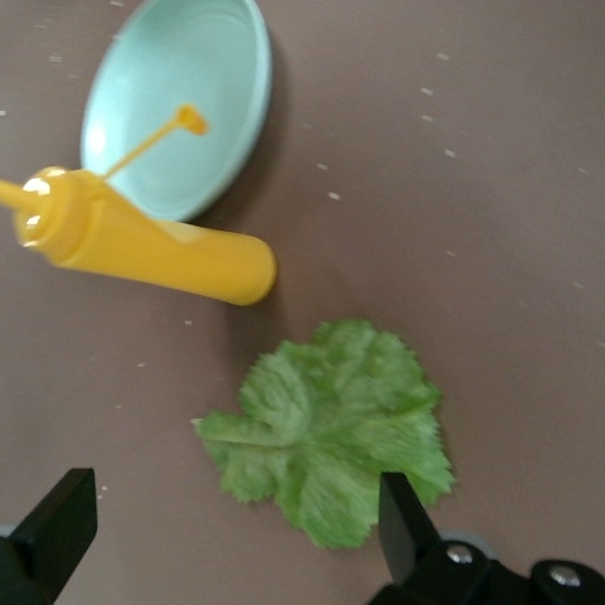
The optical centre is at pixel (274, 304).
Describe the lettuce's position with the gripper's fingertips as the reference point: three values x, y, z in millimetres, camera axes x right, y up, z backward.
(46, 3, -107)

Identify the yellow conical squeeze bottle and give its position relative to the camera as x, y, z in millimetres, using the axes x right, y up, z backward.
(-85, 36, -203)

